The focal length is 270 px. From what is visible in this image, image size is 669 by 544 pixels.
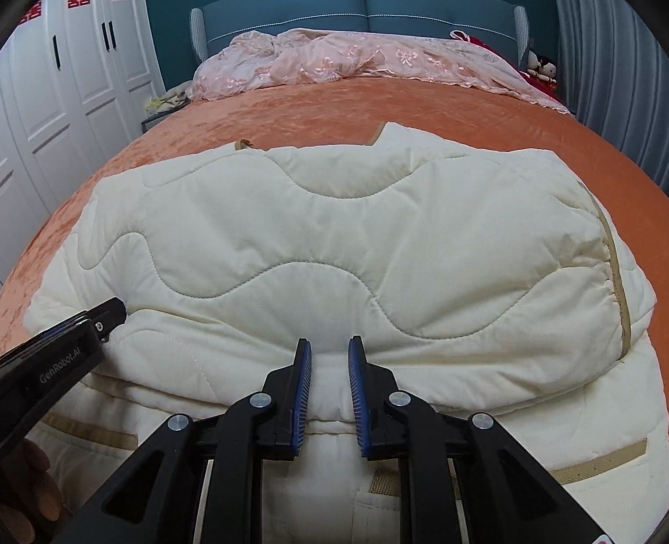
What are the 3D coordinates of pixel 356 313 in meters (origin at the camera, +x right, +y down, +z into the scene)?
(0.009, 0.017, 0.111)

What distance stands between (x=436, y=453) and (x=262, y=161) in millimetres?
155

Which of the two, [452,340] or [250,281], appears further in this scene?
[250,281]

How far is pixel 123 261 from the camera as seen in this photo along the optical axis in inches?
5.35

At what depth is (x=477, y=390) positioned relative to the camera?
0.087m

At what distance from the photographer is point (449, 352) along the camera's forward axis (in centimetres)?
9.7

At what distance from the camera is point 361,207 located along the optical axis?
0.125 meters

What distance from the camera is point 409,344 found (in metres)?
0.103

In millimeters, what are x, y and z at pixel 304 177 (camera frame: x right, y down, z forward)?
(-16, -49, 135)

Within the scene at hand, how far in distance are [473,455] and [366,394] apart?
0.038m

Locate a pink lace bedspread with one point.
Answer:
[330,57]

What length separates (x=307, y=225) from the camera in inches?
4.90

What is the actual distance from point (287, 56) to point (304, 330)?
1119 millimetres

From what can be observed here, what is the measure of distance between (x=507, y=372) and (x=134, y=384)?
0.180 metres

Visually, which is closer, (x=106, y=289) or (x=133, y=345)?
(x=133, y=345)

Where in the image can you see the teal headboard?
(365, 17)

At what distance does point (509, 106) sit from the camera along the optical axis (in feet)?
1.908

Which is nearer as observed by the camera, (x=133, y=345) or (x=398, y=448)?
(x=398, y=448)

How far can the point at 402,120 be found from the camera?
0.391m
